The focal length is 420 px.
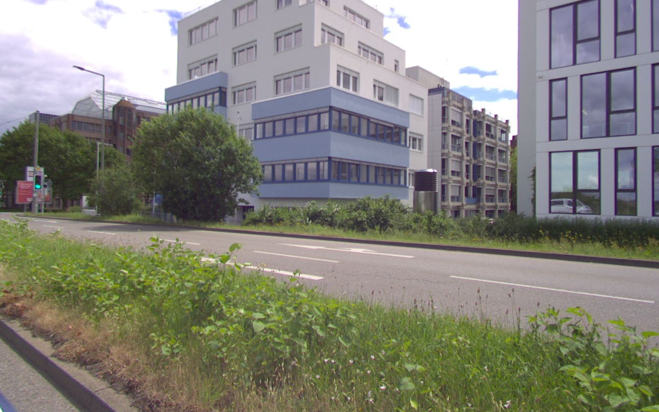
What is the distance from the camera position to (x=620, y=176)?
62.8ft

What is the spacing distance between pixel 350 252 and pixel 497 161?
224ft

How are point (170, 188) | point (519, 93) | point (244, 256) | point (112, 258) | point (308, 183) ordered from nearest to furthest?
point (112, 258) < point (244, 256) < point (170, 188) < point (519, 93) < point (308, 183)

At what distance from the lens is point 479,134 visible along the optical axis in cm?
6881

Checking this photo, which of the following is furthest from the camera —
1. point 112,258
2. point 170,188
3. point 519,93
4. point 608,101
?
point 519,93

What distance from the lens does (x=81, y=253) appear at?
25.8 feet

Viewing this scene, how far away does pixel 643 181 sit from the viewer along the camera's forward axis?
1845cm

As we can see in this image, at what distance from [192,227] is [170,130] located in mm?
4986

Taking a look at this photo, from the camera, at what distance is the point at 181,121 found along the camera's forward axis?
20.6 metres

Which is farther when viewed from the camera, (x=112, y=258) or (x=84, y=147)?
(x=84, y=147)

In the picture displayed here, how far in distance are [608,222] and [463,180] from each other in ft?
144

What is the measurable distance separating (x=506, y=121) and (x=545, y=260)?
2953 inches

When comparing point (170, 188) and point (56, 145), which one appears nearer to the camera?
point (170, 188)

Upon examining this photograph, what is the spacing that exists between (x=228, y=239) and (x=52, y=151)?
64.4 meters

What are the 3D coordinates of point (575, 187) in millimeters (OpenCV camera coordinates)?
(11698, -841, 20166)

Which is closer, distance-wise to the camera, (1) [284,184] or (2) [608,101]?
(2) [608,101]

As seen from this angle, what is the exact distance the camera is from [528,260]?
9.59 meters

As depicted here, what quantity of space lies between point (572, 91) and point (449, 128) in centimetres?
3841

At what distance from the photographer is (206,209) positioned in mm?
21514

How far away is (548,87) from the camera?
819 inches

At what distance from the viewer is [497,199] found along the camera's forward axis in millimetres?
72924

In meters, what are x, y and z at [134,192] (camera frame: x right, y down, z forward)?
(-12.74, -0.87, 27.50)

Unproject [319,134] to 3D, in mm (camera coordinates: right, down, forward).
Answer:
(-703, -5160, 31177)
